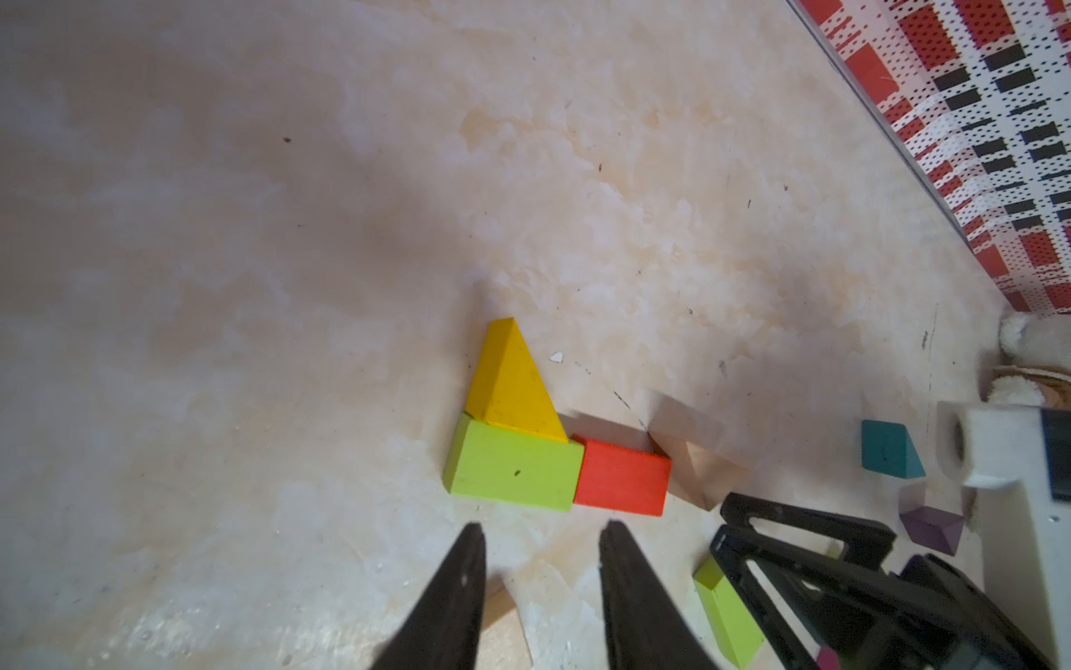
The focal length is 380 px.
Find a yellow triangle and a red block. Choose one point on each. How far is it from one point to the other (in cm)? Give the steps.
Yellow triangle: pixel (514, 383), depth ≈ 15.1 cm
Red block: pixel (623, 478), depth ≈ 19.2 cm
Gap in the image plane ≈ 7.3 cm
Depth gap = 19.2 - 15.1 = 4.1 cm
Distance = sqrt(gap in the image plane^2 + depth gap^2) = sqrt(7.3^2 + 4.1^2) = 8.4 cm
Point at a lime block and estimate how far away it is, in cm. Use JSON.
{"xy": [514, 473], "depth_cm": 16.5}
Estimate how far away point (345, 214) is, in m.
0.151
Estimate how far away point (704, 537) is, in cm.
23.8
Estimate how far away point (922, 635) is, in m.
0.131
